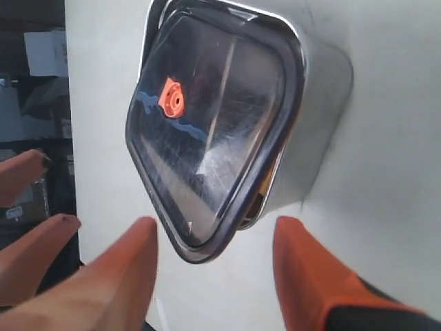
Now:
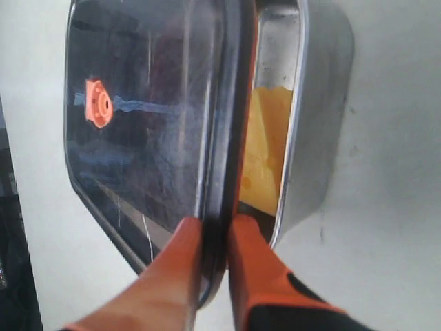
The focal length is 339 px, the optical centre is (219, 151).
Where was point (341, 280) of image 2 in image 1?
hidden
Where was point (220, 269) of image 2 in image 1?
moved
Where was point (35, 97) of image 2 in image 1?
[99, 59]
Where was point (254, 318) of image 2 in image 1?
on the gripper
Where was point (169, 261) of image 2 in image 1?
on the gripper
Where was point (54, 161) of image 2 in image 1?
[108, 116]
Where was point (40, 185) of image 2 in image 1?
[93, 134]
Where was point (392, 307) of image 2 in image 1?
hidden
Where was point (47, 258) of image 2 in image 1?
[91, 196]
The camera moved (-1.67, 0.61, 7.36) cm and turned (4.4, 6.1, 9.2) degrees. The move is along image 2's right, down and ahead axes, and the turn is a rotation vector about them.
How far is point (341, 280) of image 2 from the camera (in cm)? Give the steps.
Same point in image 1: hidden, so can't triangulate
Depth by eye ≈ 20.0 cm
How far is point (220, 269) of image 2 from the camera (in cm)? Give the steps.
Same point in image 1: it moved, so can't triangulate
Depth by eye ≈ 11.8 cm
